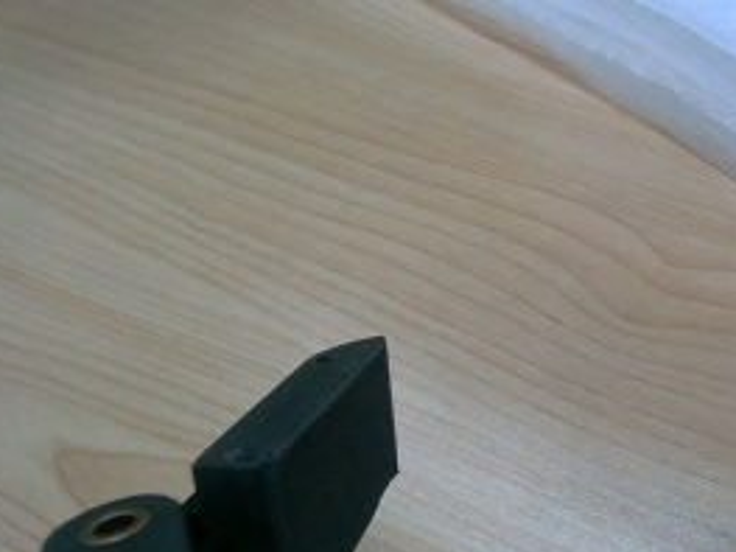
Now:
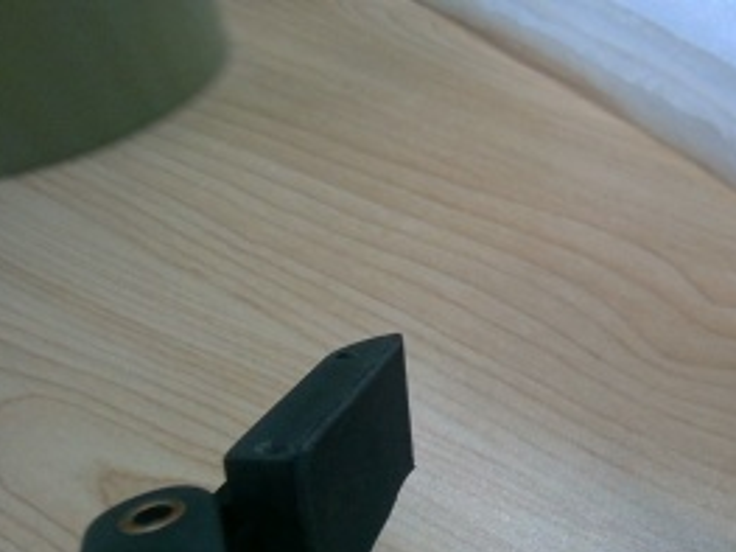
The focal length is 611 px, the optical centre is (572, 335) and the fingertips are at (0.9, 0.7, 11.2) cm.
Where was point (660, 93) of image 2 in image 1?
[620, 61]
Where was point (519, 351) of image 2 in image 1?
[478, 318]
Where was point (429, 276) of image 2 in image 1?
[389, 247]
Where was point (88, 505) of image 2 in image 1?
[44, 483]
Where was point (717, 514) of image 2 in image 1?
[675, 468]
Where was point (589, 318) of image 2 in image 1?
[549, 283]
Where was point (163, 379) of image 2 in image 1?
[120, 357]
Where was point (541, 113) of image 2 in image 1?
[502, 85]
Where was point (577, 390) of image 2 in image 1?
[537, 354]
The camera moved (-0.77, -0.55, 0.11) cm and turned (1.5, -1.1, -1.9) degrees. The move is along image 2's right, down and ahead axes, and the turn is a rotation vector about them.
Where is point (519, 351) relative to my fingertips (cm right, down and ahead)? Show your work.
Match in image 1: (478, 318)
Lens distortion: small
Corrected for the turn = (478, 318) rotated by (-1.5, 1.1, 1.9) degrees = (490, 331)
Parallax in x = 490 - 519 = -29 px
Pixels from centre = 490 - 572 = -82 px
Depth = (focal length * move right - pixels from centre * move ahead) / parallax = (611 * (-0.77) - (-82) * 0.11) / (-29) = (-470.47 - (-9.02)) / (-29) = -461.45 / (-29) = 15.9 cm
Right of the camera = (x - centre x) * depth / focal length = (519 - 572) * 15.9 / 611 = -1.4 cm
Down from the camera = (y - centre y) * depth / focal length = (351 - 335) * 15.9 / 611 = 0.4 cm
Offset = (right, down, depth) - fingertips = (-1.4, 0.4, 15.9) - (0.9, 0.7, 11.2) = (-2.3, -0.3, 4.7) cm
Between the fingers? no
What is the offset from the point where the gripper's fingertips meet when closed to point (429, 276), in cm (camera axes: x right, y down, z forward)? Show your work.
Match in image 1: (389, 247)
Lens distortion: small
Corrected for the turn = (389, 247) rotated by (-1.5, 1.1, 1.9) degrees = (405, 258)
Parallax in x = 405 - 429 = -24 px
Pixels from centre = 405 - 572 = -167 px
Depth = (focal length * move right - pixels from centre * move ahead) / parallax = (611 * (-0.77) - (-167) * 0.11) / (-24) = (-470.47 - (-18.37)) / (-24) = -452.1 / (-24) = 18.8 cm
Right of the camera = (x - centre x) * depth / focal length = (429 - 572) * 18.8 / 611 = -4.4 cm
Down from the camera = (y - centre y) * depth / focal length = (276 - 335) * 18.8 / 611 = -1.8 cm
Offset = (right, down, depth) - fingertips = (-4.4, -1.8, 18.8) - (0.9, 0.7, 11.2) = (-5.3, -2.5, 7.6) cm
Between the fingers? no
